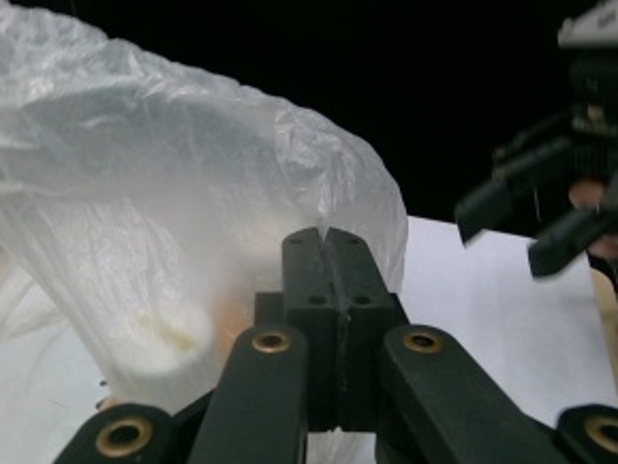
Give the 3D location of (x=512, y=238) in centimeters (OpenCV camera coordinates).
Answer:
(21.3, 0.7, 50.4)

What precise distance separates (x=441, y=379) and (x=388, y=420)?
0.60 inches

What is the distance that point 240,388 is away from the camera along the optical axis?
0.061 m

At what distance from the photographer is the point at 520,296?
41.8 centimetres

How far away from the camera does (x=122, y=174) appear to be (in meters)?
0.137

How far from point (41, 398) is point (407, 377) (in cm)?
32.1

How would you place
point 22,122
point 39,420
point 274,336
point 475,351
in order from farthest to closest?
1. point 475,351
2. point 39,420
3. point 22,122
4. point 274,336

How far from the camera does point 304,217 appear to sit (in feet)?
0.436

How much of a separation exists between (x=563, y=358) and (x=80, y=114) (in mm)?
365

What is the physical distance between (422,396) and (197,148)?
101 mm

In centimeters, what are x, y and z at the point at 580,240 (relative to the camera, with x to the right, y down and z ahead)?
(13.2, 0.4, 23.6)

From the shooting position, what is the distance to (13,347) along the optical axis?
0.337 m

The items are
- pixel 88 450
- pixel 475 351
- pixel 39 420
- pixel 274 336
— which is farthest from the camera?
pixel 475 351

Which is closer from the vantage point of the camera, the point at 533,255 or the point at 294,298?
the point at 294,298

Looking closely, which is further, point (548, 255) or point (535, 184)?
point (535, 184)

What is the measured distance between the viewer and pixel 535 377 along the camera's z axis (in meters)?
0.338

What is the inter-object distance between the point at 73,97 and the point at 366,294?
98 millimetres

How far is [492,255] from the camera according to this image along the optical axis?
0.474m

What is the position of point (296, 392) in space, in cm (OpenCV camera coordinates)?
(-0.2, 2.1, 6.2)

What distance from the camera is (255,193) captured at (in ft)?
0.449

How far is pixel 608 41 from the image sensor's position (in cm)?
25.1
